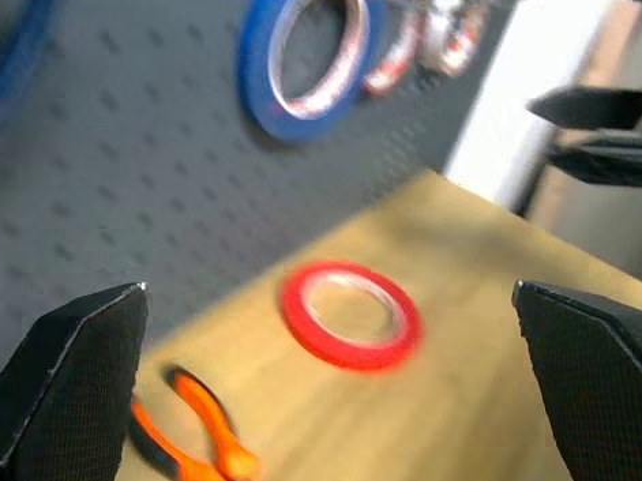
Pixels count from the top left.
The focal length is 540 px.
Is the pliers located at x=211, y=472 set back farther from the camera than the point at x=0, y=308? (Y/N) Y
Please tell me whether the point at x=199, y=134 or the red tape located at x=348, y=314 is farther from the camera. red tape located at x=348, y=314
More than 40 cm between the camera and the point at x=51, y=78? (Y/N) N
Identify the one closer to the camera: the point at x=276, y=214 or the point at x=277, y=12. point at x=277, y=12
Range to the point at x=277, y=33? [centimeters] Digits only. 27.7
